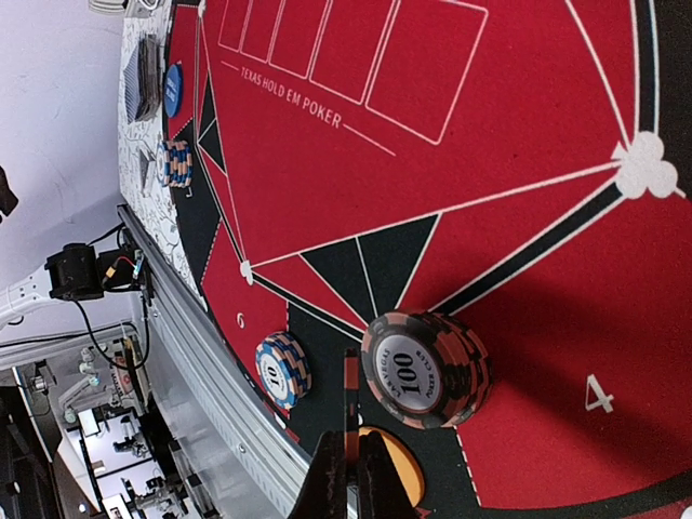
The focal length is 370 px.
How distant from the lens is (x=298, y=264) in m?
0.178

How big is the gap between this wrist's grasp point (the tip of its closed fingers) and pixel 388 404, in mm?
27

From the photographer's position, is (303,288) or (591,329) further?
(303,288)

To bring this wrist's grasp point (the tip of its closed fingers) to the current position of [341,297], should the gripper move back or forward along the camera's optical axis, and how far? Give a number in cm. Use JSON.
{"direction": "forward", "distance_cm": 6.5}

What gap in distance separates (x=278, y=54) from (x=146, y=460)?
4.401 metres

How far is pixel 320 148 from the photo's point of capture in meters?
0.149

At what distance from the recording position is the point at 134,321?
780 millimetres

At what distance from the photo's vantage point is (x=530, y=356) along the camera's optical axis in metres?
0.097

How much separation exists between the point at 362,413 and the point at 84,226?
2.503 ft

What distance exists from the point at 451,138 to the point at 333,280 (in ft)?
0.266

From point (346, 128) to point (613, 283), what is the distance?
10.6 centimetres

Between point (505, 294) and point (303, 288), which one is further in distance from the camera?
point (303, 288)

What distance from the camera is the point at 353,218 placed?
14.3 cm

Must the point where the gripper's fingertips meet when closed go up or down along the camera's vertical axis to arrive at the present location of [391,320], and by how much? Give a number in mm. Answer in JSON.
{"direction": "up", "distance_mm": 33}

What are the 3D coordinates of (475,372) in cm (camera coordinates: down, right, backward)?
(3.3, 3.7, -9.9)

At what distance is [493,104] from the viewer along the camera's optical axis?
9.1 centimetres

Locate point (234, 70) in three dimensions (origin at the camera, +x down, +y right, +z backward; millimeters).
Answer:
(-112, -68, -195)

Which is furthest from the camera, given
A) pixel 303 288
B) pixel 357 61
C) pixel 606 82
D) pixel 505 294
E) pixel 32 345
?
pixel 32 345

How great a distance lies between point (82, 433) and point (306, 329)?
4719 mm

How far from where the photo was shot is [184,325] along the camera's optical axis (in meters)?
0.393

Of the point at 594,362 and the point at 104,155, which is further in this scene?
the point at 104,155

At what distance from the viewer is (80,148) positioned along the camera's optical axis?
0.589 metres

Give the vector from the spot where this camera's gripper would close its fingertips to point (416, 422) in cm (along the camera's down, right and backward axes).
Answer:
(0.0, 2.1, -1.5)

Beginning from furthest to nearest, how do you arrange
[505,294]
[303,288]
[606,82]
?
[303,288]
[505,294]
[606,82]

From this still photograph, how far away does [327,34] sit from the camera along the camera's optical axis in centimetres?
13.3

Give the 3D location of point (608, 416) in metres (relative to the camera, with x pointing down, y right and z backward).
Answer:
(0.045, 0.073, -0.079)

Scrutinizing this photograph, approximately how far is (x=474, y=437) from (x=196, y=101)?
10.80 inches
